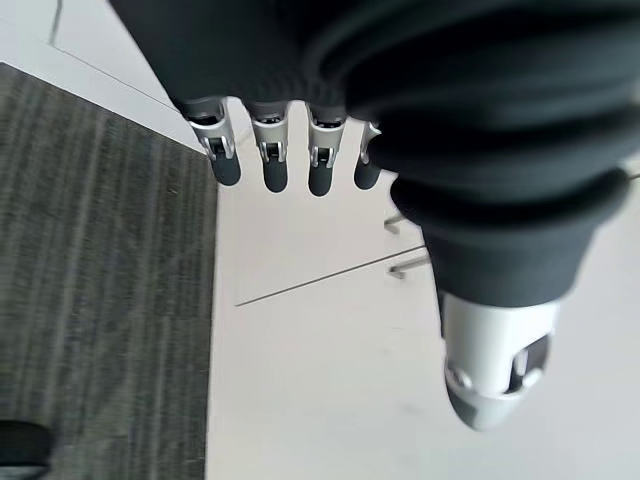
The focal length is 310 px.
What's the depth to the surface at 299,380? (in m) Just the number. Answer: 0.47
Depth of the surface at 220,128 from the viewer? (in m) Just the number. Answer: 0.13
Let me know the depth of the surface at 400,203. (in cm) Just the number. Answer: 7
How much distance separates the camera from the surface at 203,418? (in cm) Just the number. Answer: 61
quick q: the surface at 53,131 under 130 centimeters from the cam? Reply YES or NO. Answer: YES
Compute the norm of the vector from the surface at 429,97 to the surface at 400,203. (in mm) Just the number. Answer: 23
